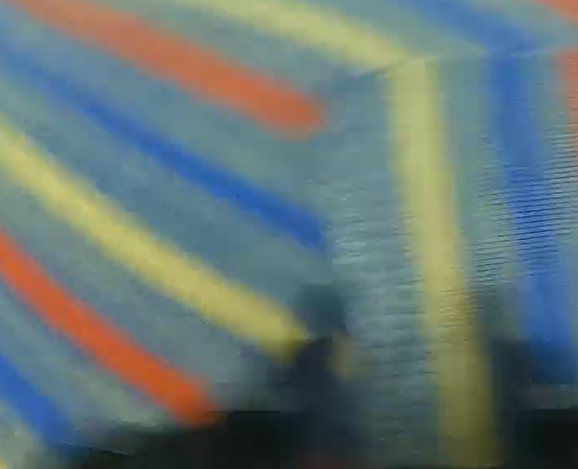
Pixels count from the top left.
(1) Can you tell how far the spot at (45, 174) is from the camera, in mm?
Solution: 134 mm
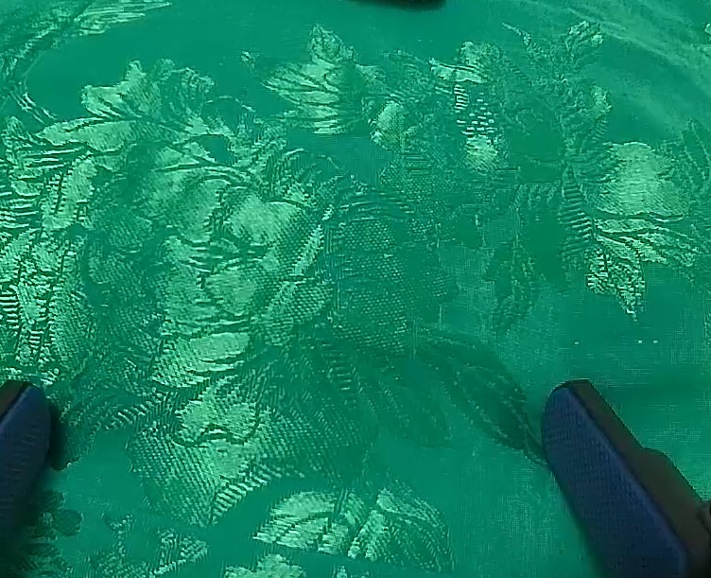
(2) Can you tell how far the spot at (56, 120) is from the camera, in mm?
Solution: 120 mm
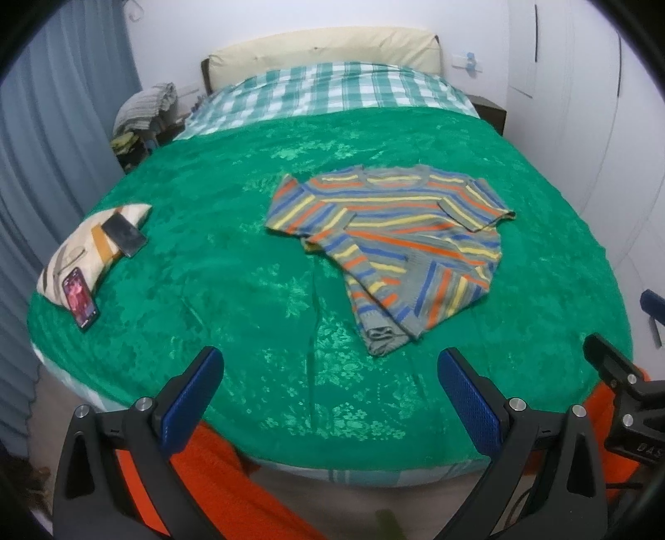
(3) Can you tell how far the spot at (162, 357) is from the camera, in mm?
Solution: 316 mm
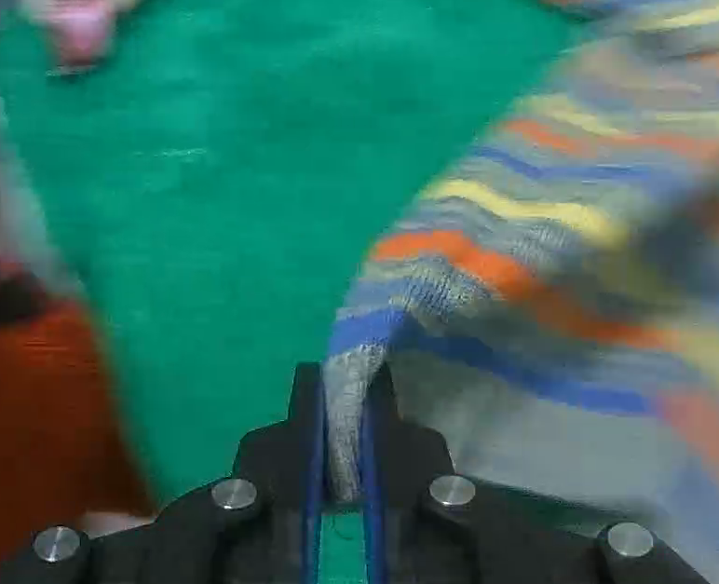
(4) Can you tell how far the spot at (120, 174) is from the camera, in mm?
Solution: 366 mm
